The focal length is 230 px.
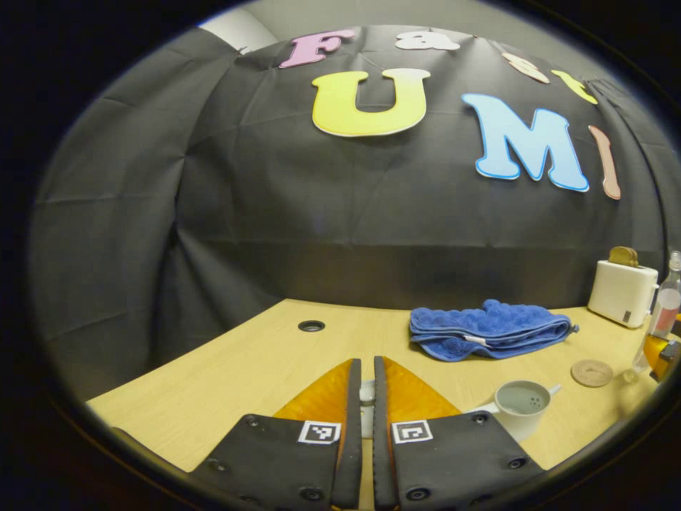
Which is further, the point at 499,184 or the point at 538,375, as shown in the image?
the point at 499,184

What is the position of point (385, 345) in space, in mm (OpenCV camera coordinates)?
(79, 189, 380)

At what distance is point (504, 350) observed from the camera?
0.287 m

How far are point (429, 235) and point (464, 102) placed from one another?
1.540 feet

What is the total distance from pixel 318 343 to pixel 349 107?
2.131ft

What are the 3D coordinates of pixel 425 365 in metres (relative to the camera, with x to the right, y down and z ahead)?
(0.130, 0.200, 0.303)

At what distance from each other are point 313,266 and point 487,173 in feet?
1.731

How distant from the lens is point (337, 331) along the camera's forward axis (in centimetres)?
44.5

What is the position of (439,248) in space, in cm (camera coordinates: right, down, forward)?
(23.0, -1.9, 49.4)

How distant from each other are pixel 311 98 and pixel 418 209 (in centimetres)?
49.1

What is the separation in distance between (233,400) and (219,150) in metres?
0.726

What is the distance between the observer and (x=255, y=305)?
0.676 m

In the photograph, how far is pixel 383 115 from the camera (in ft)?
1.554

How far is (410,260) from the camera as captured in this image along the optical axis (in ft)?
1.711

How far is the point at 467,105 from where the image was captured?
42.8cm

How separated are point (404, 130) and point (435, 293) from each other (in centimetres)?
48.0

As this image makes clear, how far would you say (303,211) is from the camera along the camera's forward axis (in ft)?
1.833

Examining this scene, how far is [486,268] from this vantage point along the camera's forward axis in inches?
18.29

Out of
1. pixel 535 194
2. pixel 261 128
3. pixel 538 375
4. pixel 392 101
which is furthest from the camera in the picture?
pixel 261 128

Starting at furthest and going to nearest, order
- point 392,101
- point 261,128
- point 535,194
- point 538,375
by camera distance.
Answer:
point 261,128
point 392,101
point 535,194
point 538,375

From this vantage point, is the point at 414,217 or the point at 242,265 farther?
the point at 242,265

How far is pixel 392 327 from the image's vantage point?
0.461m

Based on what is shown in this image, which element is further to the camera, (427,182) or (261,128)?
(261,128)
